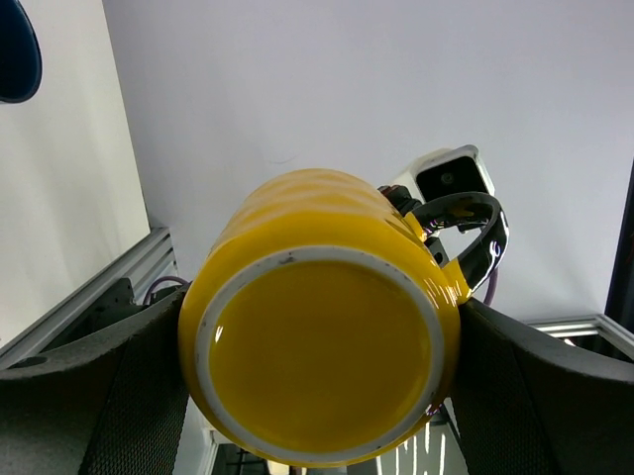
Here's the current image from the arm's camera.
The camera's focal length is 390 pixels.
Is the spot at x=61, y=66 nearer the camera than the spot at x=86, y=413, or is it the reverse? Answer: spot at x=86, y=413
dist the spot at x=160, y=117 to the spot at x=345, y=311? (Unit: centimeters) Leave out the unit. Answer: 69.8
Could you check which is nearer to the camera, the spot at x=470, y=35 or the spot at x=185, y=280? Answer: spot at x=470, y=35
